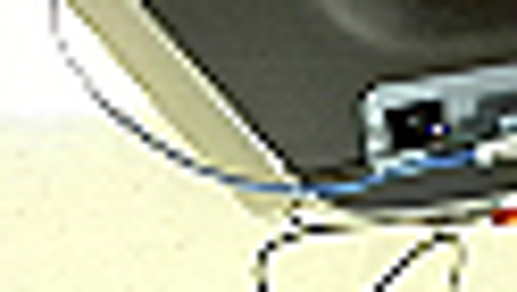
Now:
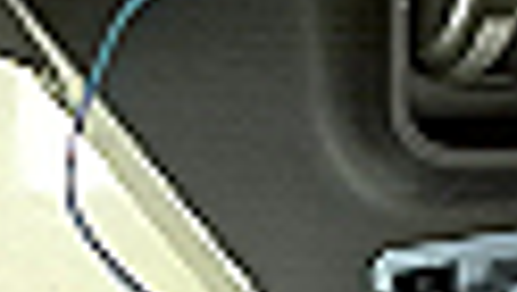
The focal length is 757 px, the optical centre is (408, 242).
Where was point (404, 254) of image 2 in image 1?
[395, 87]
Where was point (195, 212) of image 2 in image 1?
[187, 52]
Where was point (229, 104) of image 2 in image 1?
out of view
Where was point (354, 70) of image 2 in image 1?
out of view
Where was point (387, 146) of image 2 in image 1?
out of view
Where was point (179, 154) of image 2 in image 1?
out of view
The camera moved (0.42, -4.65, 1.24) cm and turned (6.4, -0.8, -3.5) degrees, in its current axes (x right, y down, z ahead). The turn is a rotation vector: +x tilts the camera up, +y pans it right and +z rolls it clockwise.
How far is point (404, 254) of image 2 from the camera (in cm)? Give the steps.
Same point in image 1: (395, 87)
Lens distortion: small
Corrected for the turn = (395, 87) rotated by (-6.4, 0.8, 3.5) degrees = (412, 173)
Shift in y = 173 − 254 = -81 px
Pixels from centre = 173 − 242 = -69 px
Depth = (focal length × move down − pixels from centre × move ahead) ÷ shift = (757 × (-4.65) − (-69) × 1.24) ÷ (-81) = (-3520.05 − (-85.56)) ÷ (-81) = -3434.49 ÷ (-81) = 42.4 cm
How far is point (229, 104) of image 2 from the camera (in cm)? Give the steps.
Same point in image 1: out of view, so can't triangulate
Estimated depth ≈ 37.5 cm
